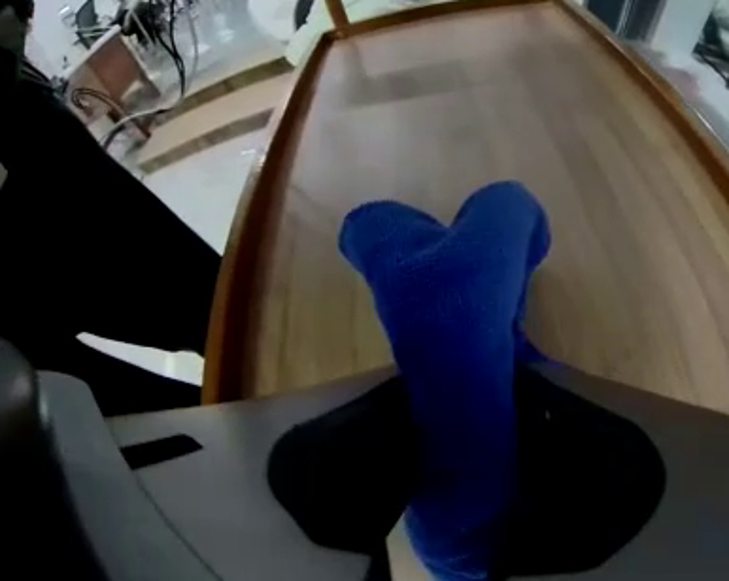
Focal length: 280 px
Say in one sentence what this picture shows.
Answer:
A gripper with dark fingers holds a piece of blue fabric over a wooden surface with a raised rim.
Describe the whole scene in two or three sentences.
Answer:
A blue fabric item is held at the bottom of the view between two dark gripper fingers, above a wood-grain surface with a raised brown edge. On the left there is a large black shape, possibly someone's clothing, next to the surface. Behind it are a pale floor, some cables and other blurry clutter.
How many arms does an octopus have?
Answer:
An octopus has eight arms.
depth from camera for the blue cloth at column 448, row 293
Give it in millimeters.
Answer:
84 mm
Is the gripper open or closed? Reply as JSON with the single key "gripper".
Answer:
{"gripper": "closed"}
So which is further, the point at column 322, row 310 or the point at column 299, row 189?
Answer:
the point at column 299, row 189
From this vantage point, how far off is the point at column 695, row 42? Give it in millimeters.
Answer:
255 mm
